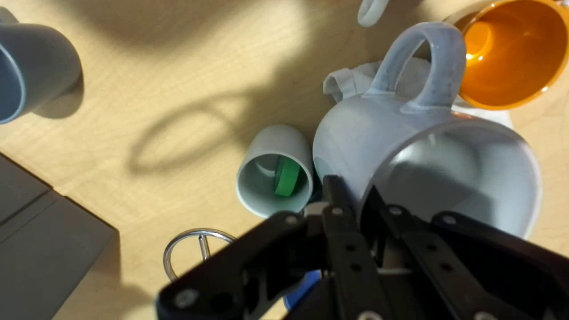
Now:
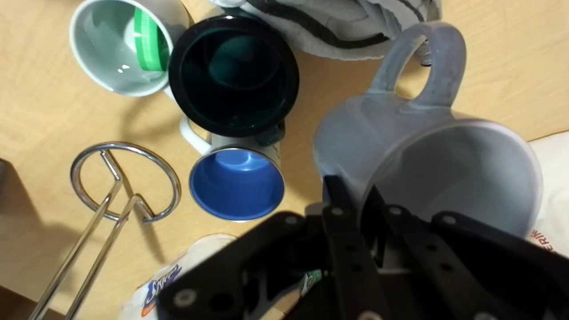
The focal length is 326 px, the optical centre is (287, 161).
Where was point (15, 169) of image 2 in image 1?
[119, 236]
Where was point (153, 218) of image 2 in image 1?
hidden
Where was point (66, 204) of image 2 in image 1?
[149, 271]
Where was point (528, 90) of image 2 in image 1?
out of view
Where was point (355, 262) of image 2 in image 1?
on the gripper
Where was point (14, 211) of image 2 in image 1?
[102, 269]
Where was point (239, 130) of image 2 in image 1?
hidden
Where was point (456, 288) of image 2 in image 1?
on the gripper
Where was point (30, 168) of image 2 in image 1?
[132, 237]
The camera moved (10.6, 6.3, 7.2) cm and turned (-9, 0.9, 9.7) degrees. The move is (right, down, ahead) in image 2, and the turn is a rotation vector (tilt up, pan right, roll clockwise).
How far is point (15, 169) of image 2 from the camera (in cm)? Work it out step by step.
Match in image 1: (119, 236)
Lens distortion: small
Without the rotation = (119, 236) rotated by (9, -0.9, -9.7) degrees = (128, 211)
Parallax in x = 128 - 15 = 113 px
Pixels from centre = 128 - 287 = -159 px
Depth = (focal length * move right - pixels from centre * move ahead) / parallax = (326 * 10.6 - (-159) * 7.2) / 113 = (3455.6 - (-1144.8)) / 113 = 4600.4 / 113 = 40.7 cm
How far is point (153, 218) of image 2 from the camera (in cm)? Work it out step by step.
Match in image 1: hidden, so can't triangulate
Estimated depth ~ 44.7 cm
